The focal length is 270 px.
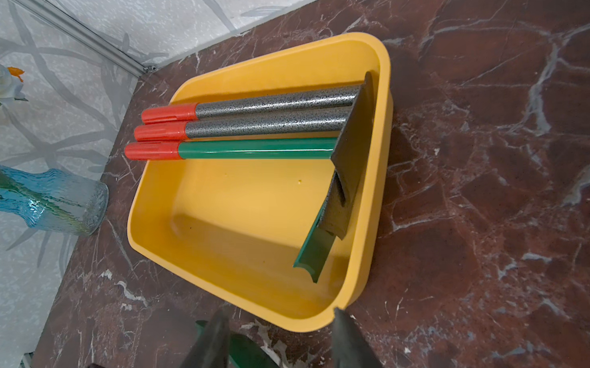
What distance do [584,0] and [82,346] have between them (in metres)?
0.794

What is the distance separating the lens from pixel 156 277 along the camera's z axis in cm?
42.7

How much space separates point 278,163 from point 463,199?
0.200 meters

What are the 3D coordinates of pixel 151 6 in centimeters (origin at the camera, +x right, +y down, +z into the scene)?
(-30.7, -35.5, 53.7)

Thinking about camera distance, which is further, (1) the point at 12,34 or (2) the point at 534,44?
(1) the point at 12,34

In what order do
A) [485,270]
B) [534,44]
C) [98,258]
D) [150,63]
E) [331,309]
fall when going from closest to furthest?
[331,309], [485,270], [534,44], [98,258], [150,63]

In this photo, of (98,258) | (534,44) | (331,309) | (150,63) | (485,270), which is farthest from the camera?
(150,63)

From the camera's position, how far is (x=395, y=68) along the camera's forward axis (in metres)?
0.300

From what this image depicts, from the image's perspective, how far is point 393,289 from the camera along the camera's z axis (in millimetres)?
244

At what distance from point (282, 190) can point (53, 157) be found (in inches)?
25.92

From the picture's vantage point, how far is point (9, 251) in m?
0.580

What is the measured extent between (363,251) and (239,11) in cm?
50.2

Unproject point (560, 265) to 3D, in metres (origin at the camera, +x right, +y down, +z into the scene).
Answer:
(0.176, 0.050, 0.195)

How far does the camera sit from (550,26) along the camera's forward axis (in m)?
0.233

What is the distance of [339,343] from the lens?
0.086 m

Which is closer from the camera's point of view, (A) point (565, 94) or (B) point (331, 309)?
(B) point (331, 309)

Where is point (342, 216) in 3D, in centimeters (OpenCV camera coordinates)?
(4.3, 2.7, 25.7)

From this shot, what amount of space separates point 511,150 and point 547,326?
0.381ft

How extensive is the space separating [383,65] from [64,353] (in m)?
0.724

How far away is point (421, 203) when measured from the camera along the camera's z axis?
0.821 ft

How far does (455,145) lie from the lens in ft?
0.813

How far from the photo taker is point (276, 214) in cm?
32.8
